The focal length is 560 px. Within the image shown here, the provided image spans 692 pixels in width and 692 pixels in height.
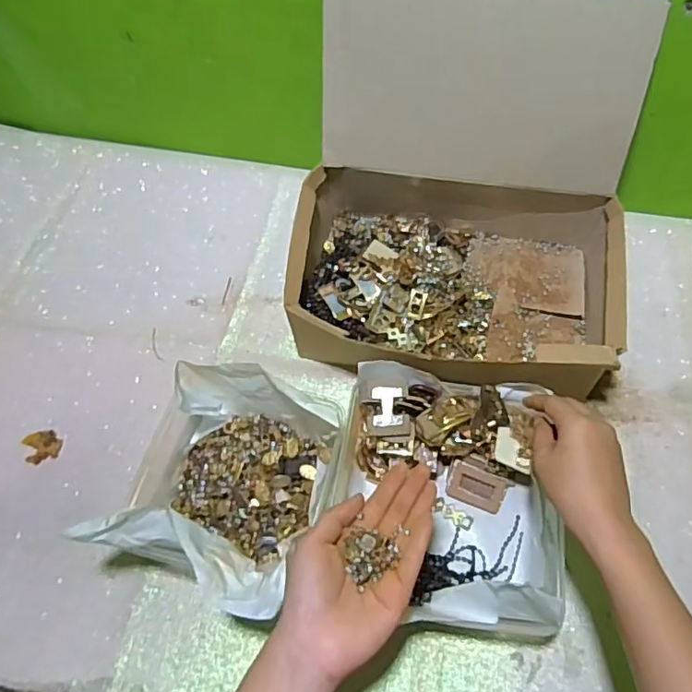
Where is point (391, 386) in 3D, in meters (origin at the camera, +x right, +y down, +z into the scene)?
(0.044, 0.036, 0.526)

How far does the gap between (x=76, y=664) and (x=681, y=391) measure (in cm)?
62.1

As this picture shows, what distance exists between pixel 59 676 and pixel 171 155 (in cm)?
58.4

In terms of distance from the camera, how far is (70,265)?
27.63 inches

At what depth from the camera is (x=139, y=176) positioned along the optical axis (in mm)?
748

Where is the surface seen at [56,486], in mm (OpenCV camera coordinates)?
(-279, 135, 598)

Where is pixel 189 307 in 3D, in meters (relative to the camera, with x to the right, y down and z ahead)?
(-0.176, -0.046, 0.667)

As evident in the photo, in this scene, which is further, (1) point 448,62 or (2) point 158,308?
(2) point 158,308

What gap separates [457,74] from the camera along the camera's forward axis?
53.8 cm

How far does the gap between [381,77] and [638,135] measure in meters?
0.290

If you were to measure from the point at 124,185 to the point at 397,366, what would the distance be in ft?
1.499

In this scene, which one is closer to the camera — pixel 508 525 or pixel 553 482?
pixel 553 482

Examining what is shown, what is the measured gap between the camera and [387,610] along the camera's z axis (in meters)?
0.382

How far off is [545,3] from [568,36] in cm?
3.7

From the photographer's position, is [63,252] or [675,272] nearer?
[675,272]

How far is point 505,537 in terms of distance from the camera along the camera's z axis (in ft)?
1.740

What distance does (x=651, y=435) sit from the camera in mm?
554

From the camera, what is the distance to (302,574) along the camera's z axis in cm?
38.9

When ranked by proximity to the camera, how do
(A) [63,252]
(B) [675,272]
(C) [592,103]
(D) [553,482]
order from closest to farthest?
(D) [553,482], (C) [592,103], (B) [675,272], (A) [63,252]

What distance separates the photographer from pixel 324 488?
1.689ft

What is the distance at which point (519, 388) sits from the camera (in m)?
0.518

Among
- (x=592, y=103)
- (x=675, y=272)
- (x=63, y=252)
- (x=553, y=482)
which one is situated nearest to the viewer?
(x=553, y=482)

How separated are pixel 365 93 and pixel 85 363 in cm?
41.9
